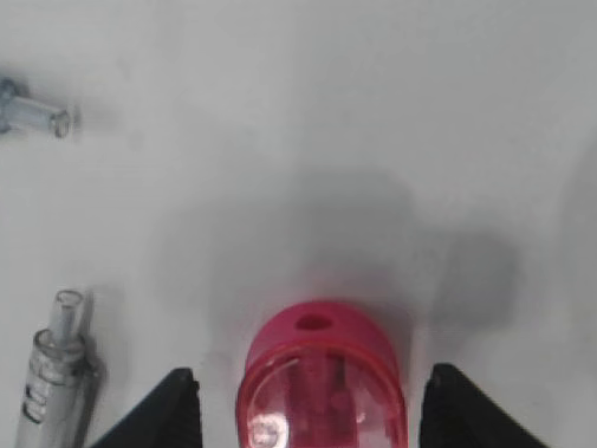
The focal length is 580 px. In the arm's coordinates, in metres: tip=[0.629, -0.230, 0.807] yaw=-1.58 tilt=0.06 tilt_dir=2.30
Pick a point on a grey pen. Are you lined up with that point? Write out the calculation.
Grey pen: pixel (58, 395)
Going straight down, the gripper lands at: (309, 383)
Offset right in the picture ≈ -0.057 m
Offset up in the picture ≈ -0.010 m
Picture right, in the arm's axes = (cos(yaw), sin(yaw)) = (cos(-1.58), sin(-1.58)) = (-0.009, -1.000)
Picture up, in the arm's axes = (-sin(yaw), cos(yaw)) = (1.000, -0.009)
Move = offset right × picture right + offset up × picture up = -0.057 × (-0.009, -1.000) + (-0.010) × (1.000, -0.009) = (-0.009, 0.057) m
Goal = tip + move = (0.629, -0.230) + (-0.009, 0.057) = (0.620, -0.173) m
Length of the move = √((-0.009)² + 0.057²) = 0.058 m
Lined up (within 0.02 m)? 0.058 ≥ 0.02, so no
